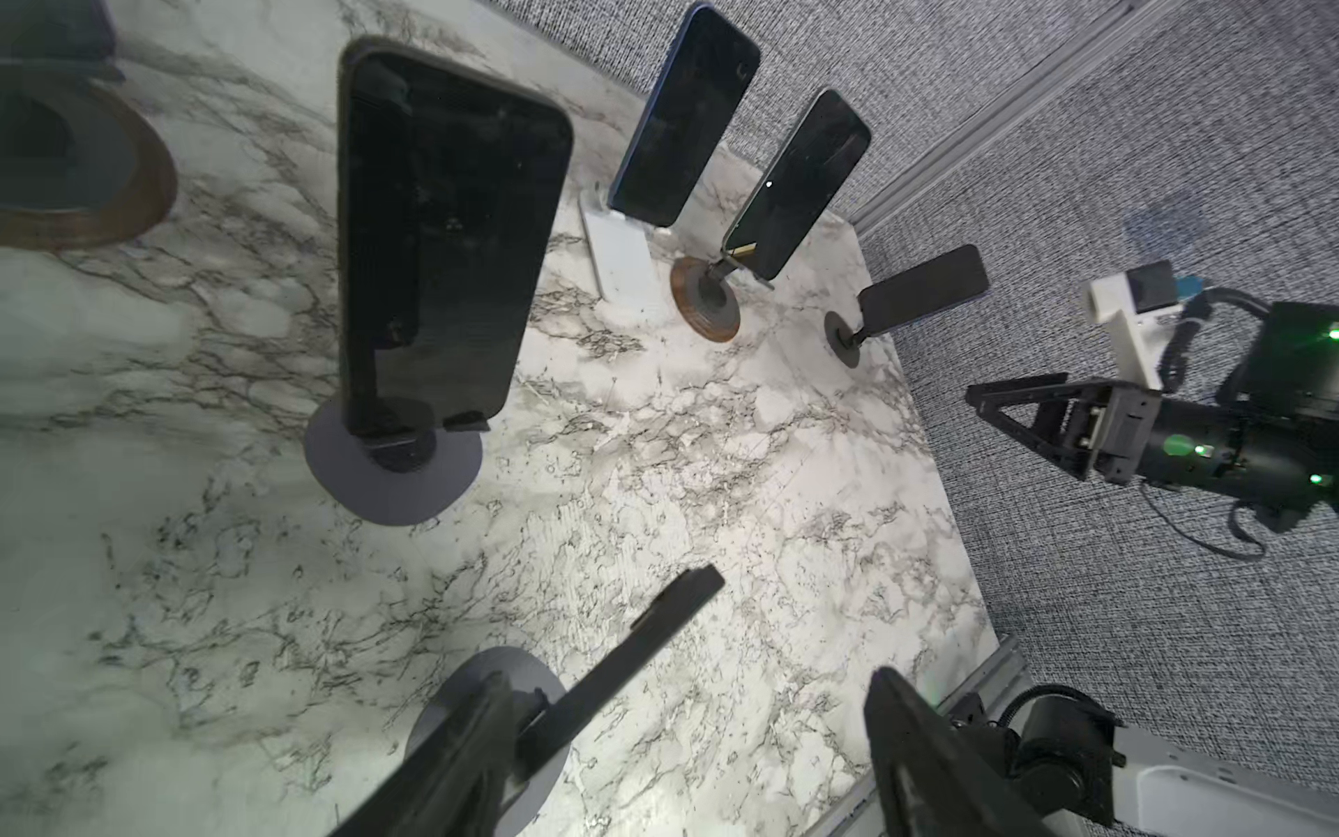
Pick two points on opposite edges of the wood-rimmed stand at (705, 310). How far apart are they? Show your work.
Physical span: about 8.9 cm
Edge pixels: (700, 258), (709, 340)
Span in pixels = sqrt((709 - 700)^2 + (340 - 258)^2) = 82 px
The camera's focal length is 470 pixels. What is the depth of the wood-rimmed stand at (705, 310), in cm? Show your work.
Depth = focal length * physical span / span in pixels = 470 * 8.9 / 82 = 51.0 cm
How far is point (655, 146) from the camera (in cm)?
36.6
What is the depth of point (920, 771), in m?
0.07
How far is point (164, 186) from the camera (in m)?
0.24
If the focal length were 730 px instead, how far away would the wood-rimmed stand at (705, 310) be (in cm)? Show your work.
Depth = focal length * physical span / span in pixels = 730 * 8.9 / 82 = 79.2 cm
